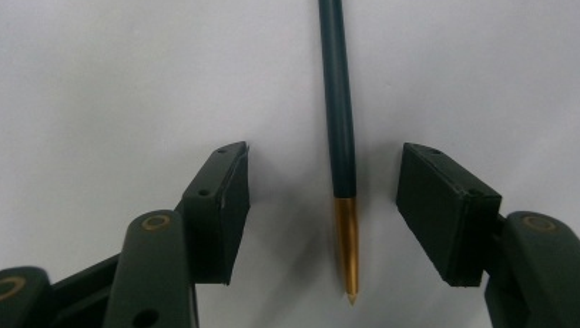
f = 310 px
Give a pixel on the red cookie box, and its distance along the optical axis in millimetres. Not visible
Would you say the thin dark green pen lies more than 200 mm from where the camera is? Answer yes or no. No
